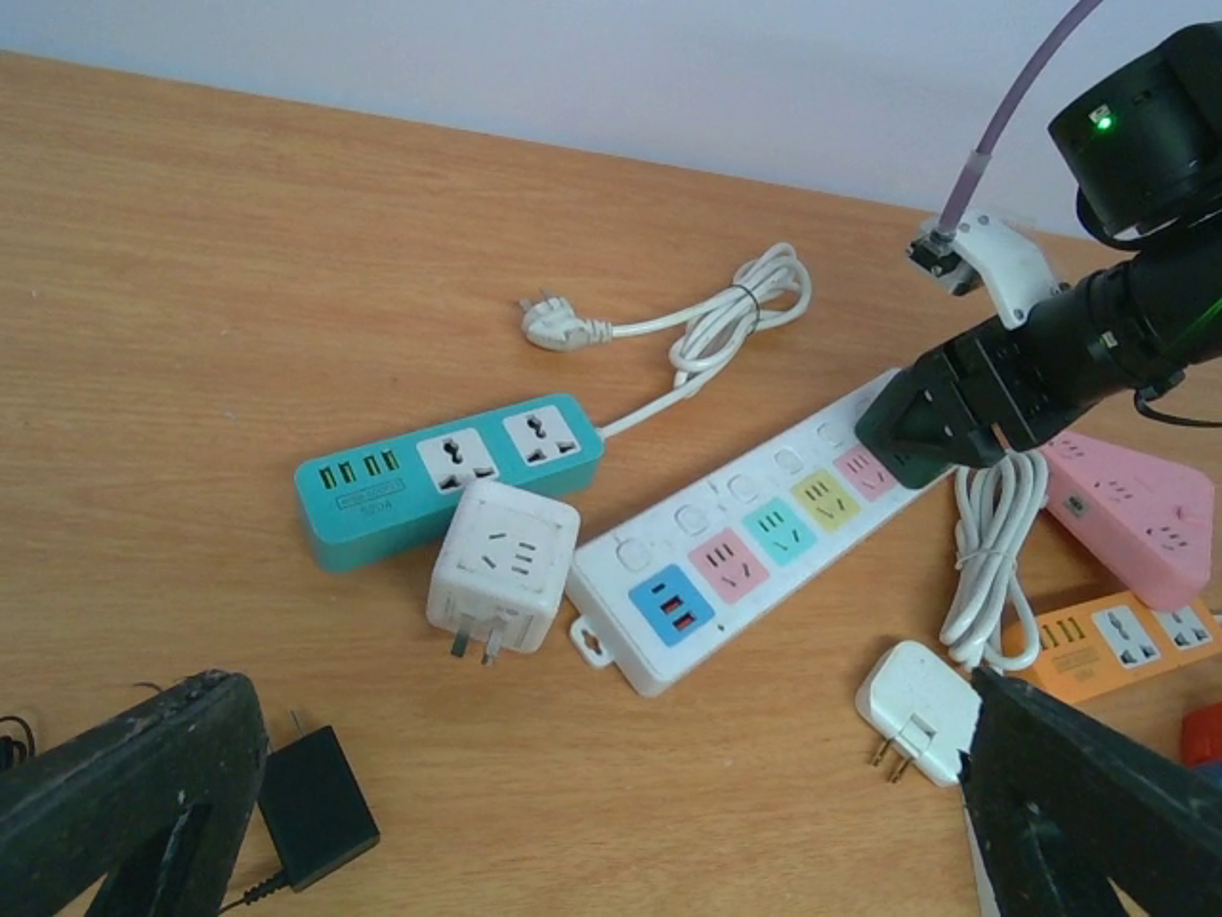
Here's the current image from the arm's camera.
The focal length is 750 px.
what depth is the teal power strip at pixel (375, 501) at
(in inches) 14.2 in.
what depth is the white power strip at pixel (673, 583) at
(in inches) 14.8 in.
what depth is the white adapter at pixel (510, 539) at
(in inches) 13.2 in.
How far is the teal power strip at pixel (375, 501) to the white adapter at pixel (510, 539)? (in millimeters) 75 mm.
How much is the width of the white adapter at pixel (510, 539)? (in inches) 2.1 in.
